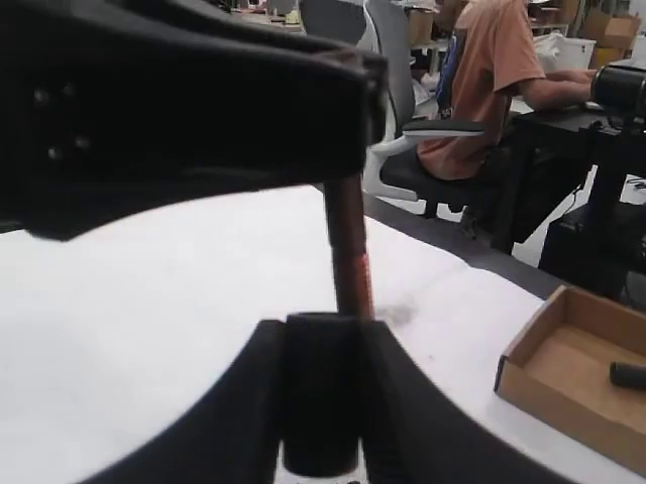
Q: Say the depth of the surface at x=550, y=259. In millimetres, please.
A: 1669
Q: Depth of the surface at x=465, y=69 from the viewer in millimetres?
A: 1551
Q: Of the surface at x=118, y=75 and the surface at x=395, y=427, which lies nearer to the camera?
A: surface at x=395, y=427
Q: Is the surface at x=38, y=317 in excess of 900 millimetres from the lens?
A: nope
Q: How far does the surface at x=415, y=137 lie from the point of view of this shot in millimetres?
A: 1633
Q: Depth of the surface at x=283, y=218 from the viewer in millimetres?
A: 732
